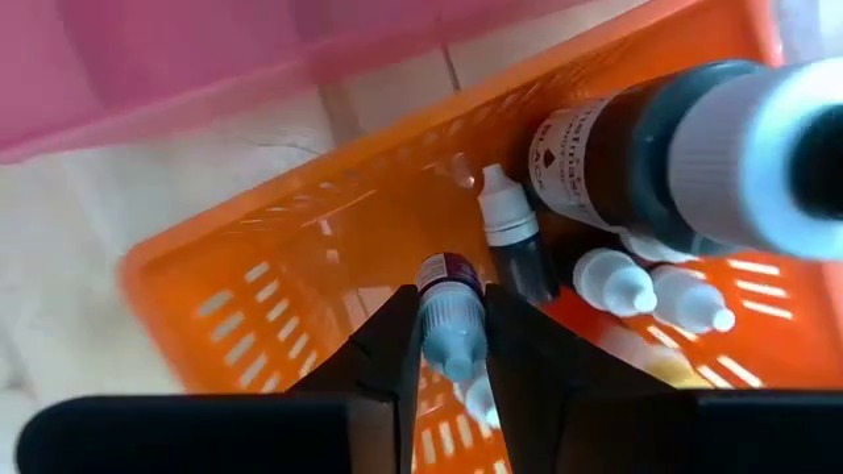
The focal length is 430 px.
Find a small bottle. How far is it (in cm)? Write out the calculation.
Pixel: (524, 271)
Edges: (489, 244), (538, 227)
Apparent size = √((538 − 489)² + (244 − 227)²) = 52 px
Physical size ≈ 1.6 cm
Depth = focal length × physical size ÷ apparent size = 430 × 1.6 ÷ 52 = 13.2 cm
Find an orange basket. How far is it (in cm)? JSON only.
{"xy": [256, 283], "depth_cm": 13.3}
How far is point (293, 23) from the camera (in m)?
0.139
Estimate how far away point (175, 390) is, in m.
0.158
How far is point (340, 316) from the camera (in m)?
0.154
